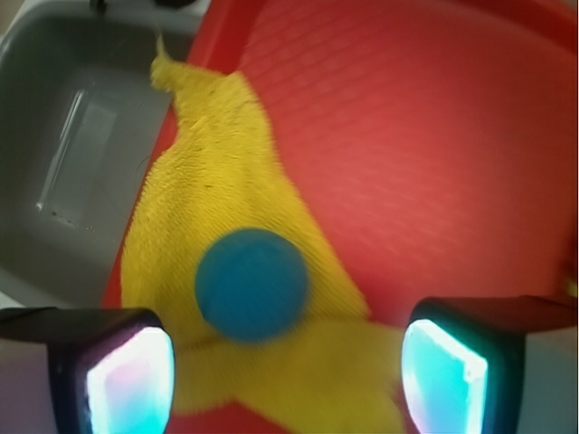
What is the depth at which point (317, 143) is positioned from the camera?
0.148 meters

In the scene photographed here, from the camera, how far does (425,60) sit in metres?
0.145

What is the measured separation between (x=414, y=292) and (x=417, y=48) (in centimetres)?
12.2

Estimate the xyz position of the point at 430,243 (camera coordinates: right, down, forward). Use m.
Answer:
(0.073, 0.010, 0.138)

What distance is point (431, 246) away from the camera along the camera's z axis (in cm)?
13.7

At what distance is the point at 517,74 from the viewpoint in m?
0.138

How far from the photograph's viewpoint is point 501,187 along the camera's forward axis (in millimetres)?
135

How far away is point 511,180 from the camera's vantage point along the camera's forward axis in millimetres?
135

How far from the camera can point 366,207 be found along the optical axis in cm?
14.3

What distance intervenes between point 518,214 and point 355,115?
9.1 cm

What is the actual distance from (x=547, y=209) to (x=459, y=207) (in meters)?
0.044

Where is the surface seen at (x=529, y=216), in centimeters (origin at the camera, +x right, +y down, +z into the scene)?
(12.1, -0.2, 13.2)

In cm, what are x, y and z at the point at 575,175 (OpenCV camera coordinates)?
(14.7, -2.2, 13.0)

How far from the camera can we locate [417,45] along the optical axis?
5.73 inches

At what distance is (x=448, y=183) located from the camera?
0.139 meters

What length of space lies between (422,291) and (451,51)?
0.397 feet

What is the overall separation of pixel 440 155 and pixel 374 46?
6.5 cm

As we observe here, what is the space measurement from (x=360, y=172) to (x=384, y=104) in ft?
0.120
